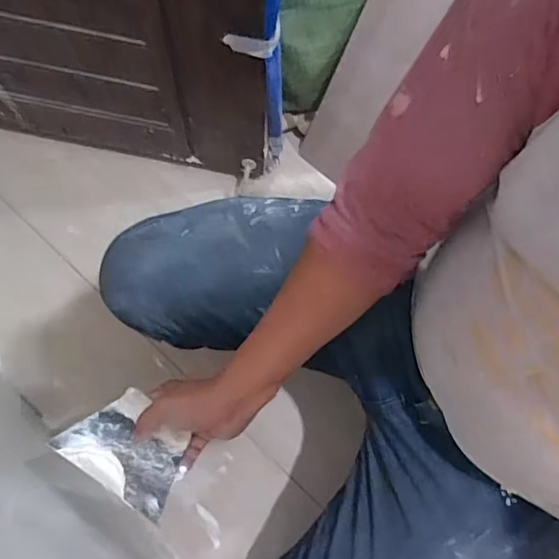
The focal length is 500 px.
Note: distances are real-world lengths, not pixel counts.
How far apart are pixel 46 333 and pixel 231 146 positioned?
16.50 inches

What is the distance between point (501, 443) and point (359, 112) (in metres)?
0.54

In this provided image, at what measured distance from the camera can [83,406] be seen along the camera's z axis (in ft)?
2.48

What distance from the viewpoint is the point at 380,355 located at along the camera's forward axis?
0.51m

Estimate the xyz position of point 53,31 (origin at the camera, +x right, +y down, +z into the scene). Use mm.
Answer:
(-293, -321, 646)

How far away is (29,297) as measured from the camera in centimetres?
81.0

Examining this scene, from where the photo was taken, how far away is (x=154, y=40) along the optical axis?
62.2 centimetres

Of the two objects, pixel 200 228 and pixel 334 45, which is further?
pixel 334 45

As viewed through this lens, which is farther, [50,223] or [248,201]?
[50,223]

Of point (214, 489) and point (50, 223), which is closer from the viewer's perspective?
point (214, 489)

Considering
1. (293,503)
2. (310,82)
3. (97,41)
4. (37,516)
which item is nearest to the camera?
(37,516)

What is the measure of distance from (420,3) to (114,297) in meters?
0.53

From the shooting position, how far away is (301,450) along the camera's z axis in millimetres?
745

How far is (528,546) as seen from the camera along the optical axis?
1.566 feet

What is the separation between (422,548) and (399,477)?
2.57 inches

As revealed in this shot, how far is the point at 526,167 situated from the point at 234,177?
0.67 m

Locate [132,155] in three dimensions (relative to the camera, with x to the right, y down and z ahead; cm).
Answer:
(-26.8, -22.4, 90.7)

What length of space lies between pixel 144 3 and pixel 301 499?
0.69 meters

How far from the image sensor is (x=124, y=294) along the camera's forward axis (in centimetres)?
56.9

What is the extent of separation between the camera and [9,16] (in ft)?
2.08

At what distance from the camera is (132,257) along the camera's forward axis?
56.5 centimetres

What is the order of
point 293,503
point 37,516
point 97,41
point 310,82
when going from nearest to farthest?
point 37,516 → point 97,41 → point 293,503 → point 310,82

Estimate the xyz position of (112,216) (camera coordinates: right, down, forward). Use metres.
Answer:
(-0.290, -0.110, 0.871)
